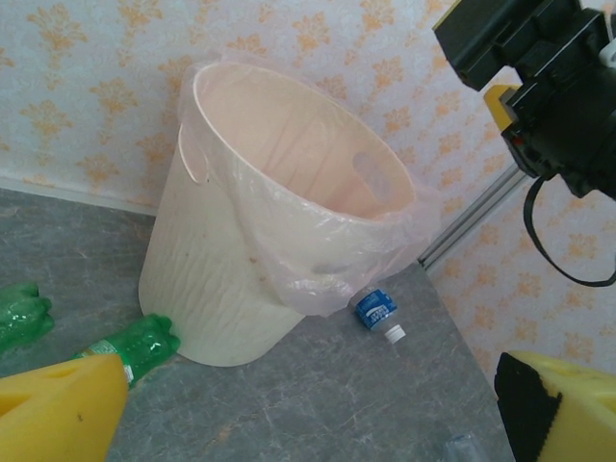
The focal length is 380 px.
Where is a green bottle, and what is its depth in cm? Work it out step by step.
Location: (144, 346)
Edges: (118, 332), (142, 375)
Size in the image = sqrt((142 - 118)^2 + (375 - 332)^2) = 49 px
True size ≈ 5.2 cm
Distance = focal length * true size / size in the image = 380 * 5.2 / 49 = 40.3 cm
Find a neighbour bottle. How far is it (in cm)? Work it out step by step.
Location: (372, 305)
Edges: (366, 325), (395, 304)
Size in the image = sqrt((395 - 366)^2 + (325 - 304)^2) = 36 px
True size ≈ 6.2 cm
Distance = focal length * true size / size in the image = 380 * 6.2 / 36 = 65.4 cm
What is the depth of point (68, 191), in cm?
57.5
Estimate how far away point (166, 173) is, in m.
0.618
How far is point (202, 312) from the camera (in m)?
0.408
